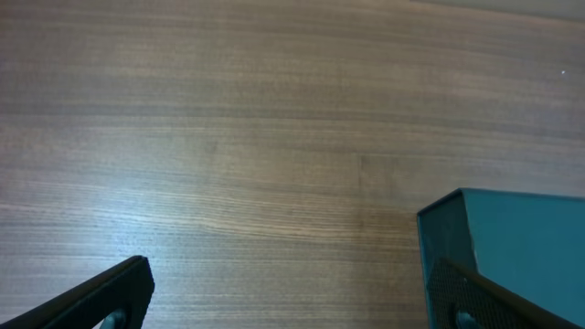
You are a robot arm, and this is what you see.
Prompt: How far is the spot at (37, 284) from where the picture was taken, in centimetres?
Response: Somewhere near 26 centimetres.

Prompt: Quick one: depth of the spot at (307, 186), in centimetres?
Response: Roughly 32 centimetres.

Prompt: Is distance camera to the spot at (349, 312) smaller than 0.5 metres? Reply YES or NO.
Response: YES

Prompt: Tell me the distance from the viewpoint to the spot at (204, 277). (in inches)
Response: 11 inches, roughly.

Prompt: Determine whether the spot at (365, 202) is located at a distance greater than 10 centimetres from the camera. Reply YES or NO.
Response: YES

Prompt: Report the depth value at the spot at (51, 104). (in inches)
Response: Roughly 13 inches from the viewpoint.

